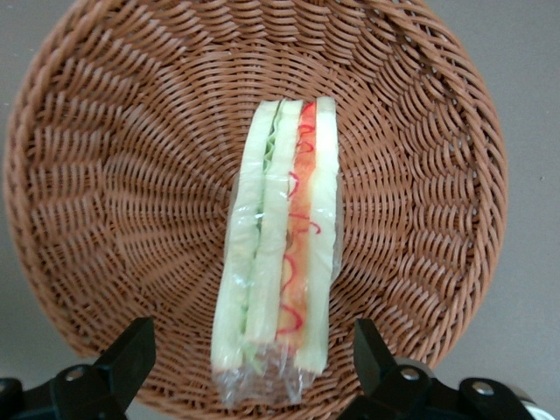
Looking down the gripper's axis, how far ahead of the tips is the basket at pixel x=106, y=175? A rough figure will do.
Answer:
Approx. 0.09 m.
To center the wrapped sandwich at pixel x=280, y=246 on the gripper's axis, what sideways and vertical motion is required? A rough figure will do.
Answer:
That's 0.01 m right and 0.04 m up.
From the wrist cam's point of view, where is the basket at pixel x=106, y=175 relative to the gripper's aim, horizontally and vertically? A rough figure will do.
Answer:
Jog 0.11 m left and 0.07 m up.
